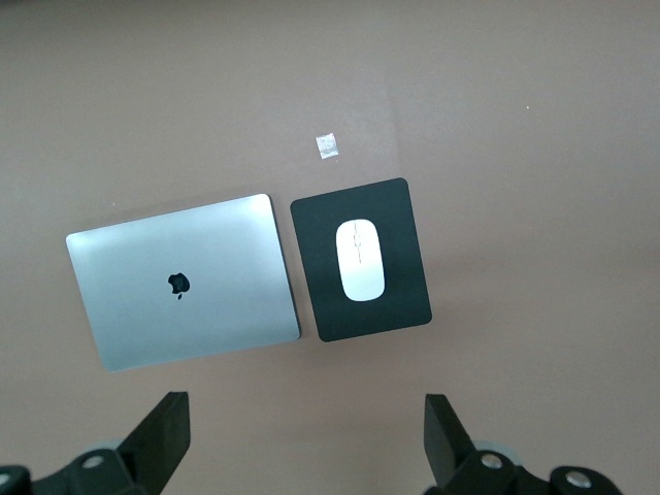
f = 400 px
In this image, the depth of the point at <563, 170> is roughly 21 inches.
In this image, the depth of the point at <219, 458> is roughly 24 inches.
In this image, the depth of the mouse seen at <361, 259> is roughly 22 inches.
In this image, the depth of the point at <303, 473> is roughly 24 inches.
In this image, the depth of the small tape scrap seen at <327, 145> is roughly 21 inches.
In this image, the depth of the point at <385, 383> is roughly 23 inches.
